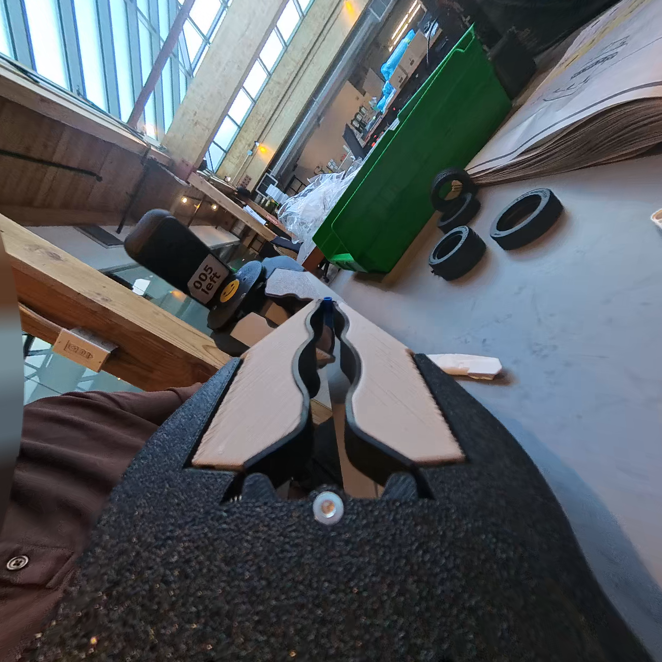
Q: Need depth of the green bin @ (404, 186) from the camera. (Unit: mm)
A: About 353 mm from the camera.
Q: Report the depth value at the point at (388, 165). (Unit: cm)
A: Close to 34.0 cm.
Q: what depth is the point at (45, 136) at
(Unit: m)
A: I'd say 2.876 m.
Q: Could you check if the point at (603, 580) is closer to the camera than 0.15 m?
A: Yes.
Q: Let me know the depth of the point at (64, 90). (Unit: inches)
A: It's 120.3 in away.
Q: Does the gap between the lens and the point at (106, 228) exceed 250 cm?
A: Yes.
